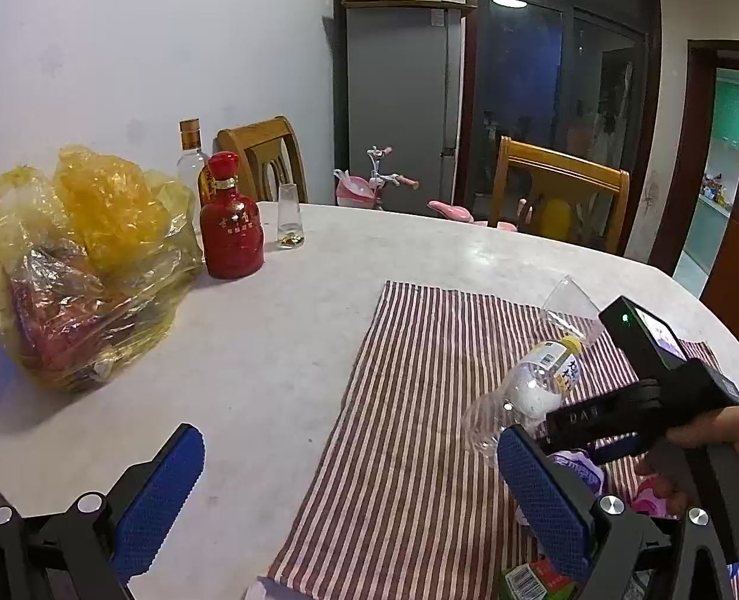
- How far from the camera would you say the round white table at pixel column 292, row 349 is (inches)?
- 16 inches
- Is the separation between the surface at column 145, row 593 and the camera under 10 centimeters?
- nope
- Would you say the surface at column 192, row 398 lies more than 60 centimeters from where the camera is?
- nope
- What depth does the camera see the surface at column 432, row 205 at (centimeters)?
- 164 centimeters
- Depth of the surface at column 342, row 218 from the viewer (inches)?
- 31 inches
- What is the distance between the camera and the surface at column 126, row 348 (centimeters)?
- 37 centimeters
